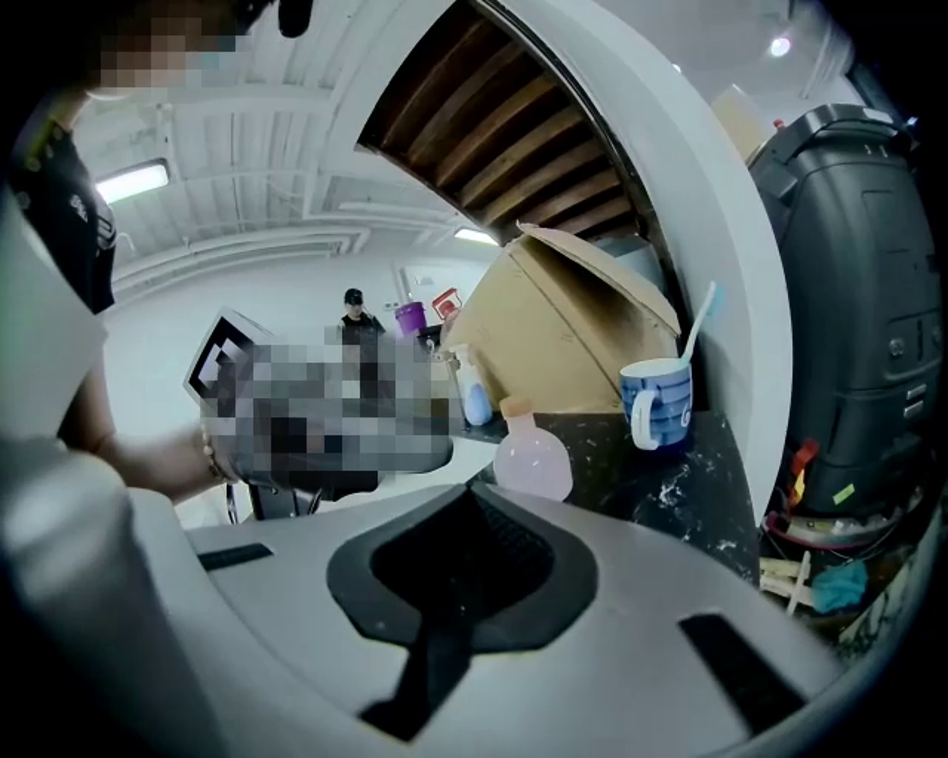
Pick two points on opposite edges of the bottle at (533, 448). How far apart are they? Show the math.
True span ≈ 6.5 cm
Edge pixels: (502, 444), (568, 453)
Span in pixels = √((568 − 502)² + (453 − 444)²) = 67 px
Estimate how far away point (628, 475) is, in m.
0.19
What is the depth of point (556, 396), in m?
0.39
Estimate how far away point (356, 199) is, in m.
1.79
